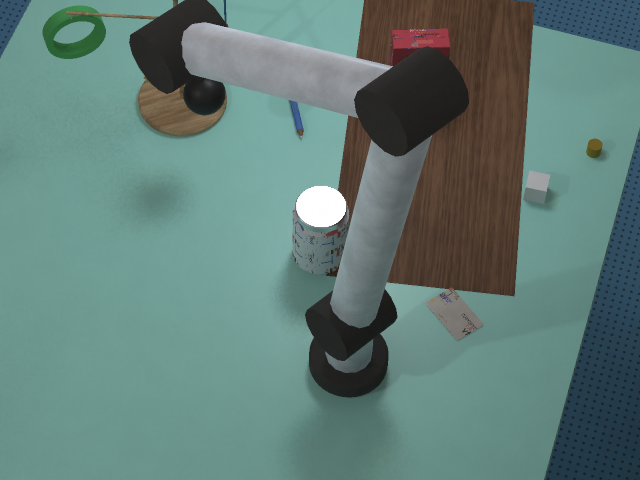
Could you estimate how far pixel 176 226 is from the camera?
2975 millimetres

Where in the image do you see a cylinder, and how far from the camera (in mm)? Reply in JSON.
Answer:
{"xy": [594, 148], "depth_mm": 3052}

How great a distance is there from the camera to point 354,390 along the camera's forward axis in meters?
2.782

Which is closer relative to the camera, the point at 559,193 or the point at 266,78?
the point at 266,78

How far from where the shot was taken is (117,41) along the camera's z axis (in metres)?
3.193

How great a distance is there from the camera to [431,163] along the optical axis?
3.056 meters

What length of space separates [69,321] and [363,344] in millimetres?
496

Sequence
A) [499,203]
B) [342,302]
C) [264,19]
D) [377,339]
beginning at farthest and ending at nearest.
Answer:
1. [264,19]
2. [499,203]
3. [377,339]
4. [342,302]

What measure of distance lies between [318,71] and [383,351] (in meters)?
0.700

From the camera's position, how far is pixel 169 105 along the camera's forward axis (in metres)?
3.097

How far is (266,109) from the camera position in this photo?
3114 millimetres

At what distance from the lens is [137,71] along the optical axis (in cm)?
315.6

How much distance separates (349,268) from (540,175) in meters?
0.596

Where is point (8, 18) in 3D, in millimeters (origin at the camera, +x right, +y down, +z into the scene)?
(-760, -541, 4400)

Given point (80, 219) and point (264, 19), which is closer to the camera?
point (80, 219)

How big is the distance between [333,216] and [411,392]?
0.987 feet

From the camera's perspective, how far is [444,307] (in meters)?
2.896

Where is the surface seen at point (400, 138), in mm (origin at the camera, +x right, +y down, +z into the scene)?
(96, -121, 2148)
